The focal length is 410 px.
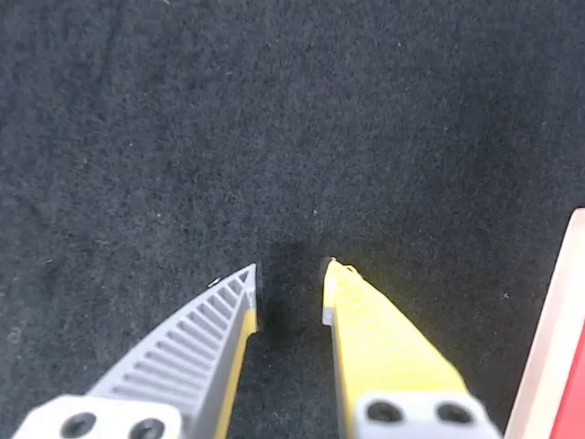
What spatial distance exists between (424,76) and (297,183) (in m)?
0.059

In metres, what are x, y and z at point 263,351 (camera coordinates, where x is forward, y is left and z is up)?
(0.141, 0.006, -0.047)

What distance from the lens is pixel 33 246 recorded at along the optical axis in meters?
0.132

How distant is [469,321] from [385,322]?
6.2 cm

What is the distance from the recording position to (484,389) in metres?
0.150

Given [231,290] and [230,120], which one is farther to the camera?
[230,120]

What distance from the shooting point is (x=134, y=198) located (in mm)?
136

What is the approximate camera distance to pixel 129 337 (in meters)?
0.136

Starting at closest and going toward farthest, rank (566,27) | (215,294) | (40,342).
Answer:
(215,294) → (40,342) → (566,27)

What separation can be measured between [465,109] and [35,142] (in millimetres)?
145

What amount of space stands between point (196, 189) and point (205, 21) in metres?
0.056

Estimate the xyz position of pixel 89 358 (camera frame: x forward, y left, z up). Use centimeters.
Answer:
(13.5, 6.2, -4.6)

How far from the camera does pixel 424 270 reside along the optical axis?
14.8 cm

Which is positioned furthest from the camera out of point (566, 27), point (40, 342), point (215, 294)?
point (566, 27)

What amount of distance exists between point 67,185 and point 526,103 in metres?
0.161

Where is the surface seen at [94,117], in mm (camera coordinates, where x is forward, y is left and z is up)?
(134, 60, 31)

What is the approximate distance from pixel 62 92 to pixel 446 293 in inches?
5.72

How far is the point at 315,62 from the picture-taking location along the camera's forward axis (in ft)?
0.468

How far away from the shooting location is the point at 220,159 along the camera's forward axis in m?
0.139

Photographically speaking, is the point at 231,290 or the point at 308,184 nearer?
the point at 231,290

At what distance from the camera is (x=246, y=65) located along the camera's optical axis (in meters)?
0.140

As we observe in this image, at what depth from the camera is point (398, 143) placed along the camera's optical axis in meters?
0.146

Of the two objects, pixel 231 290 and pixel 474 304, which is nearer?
pixel 231 290
